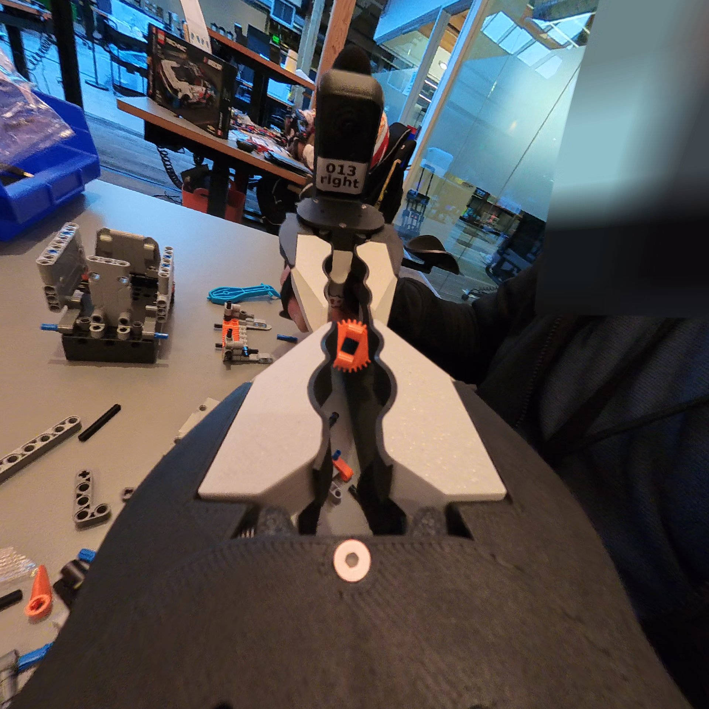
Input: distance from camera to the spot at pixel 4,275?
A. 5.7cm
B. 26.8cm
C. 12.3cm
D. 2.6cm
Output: B
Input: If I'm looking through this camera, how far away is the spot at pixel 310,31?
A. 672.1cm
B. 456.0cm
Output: B
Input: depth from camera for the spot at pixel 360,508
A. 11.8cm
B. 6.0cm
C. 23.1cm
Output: C
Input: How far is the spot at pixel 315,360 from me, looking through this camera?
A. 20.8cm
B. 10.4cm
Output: B
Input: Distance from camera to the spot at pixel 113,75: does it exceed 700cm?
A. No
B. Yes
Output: A
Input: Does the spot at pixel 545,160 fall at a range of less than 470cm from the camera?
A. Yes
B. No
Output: A
